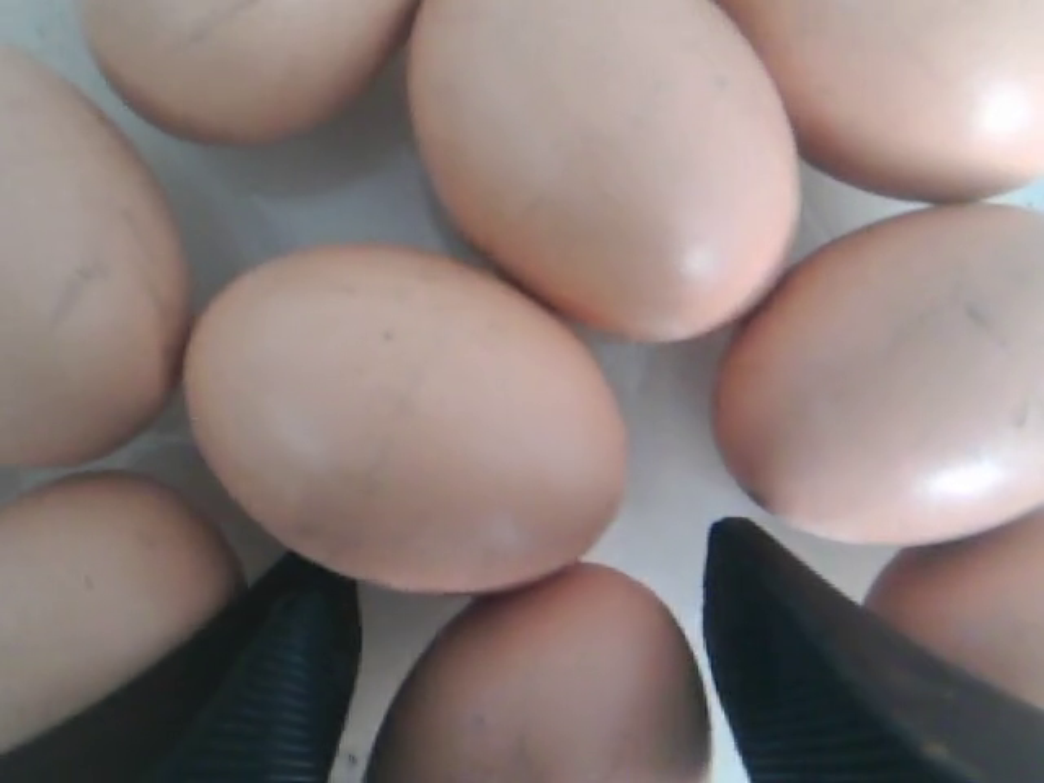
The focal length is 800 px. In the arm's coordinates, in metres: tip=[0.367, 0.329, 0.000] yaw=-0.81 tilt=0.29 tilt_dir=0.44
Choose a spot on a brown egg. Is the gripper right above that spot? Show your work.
Brown egg: at (607, 150)
Where the gripper would land: (530, 585)
Offset right in the picture ≈ 0.004 m
Offset up in the picture ≈ 0.060 m
Picture right, in the arm's axes = (cos(yaw), sin(yaw)) = (cos(-0.81), sin(-0.81)) = (0.689, -0.724)
Picture up, in the arm's axes = (-sin(yaw), cos(yaw)) = (0.724, 0.689)
Move = offset right × picture right + offset up × picture up = 0.004 × (0.689, -0.724) + 0.060 × (0.724, 0.689) = (0.046, 0.038) m
Target = tip + move = (0.367, 0.329) + (0.046, 0.038) = (0.413, 0.367) m
Distance to move = √(0.046² + 0.038²) = 0.060 m
Lined up (within 0.02 m)? 0.060 ≥ 0.02, so no
